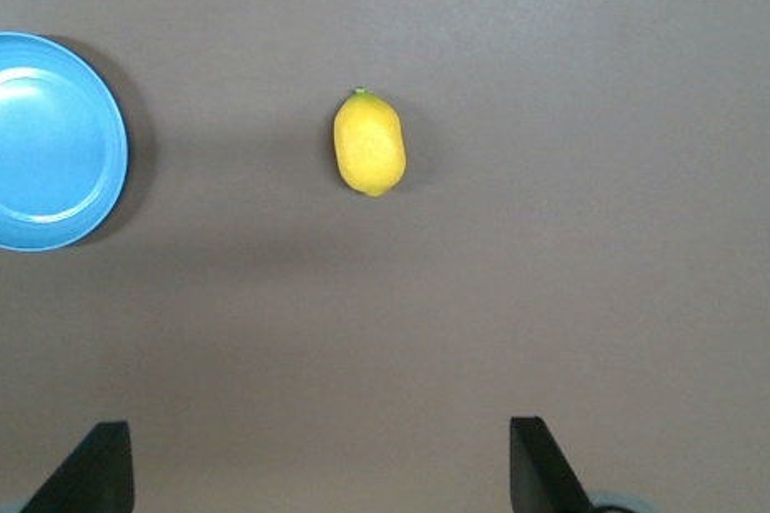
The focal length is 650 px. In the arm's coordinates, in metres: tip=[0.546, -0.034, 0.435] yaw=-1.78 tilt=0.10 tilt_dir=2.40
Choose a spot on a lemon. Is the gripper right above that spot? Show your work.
Lemon: pixel (371, 145)
Spot straight below the gripper: (369, 173)
Gap right in the picture: about 0.002 m
Gap up in the picture: about 0.024 m
Picture right, in the arm's axes = (cos(yaw), sin(yaw)) = (cos(-1.78), sin(-1.78)) = (-0.208, -0.978)
Picture up, in the arm's axes = (-sin(yaw), cos(yaw)) = (0.978, -0.208)
Move = gap right * picture right + gap up * picture up = 0.002 * (-0.208, -0.978) + 0.024 * (0.978, -0.208) = (0.023, -0.007) m
Target = tip + move = (0.546, -0.034) + (0.023, -0.007) = (0.569, -0.041) m
Length of the move = sqrt(0.023^2 + (-0.007)^2) = 0.024 m
Lined up (within 0.02 m)? 0.024 >= 0.02, so no
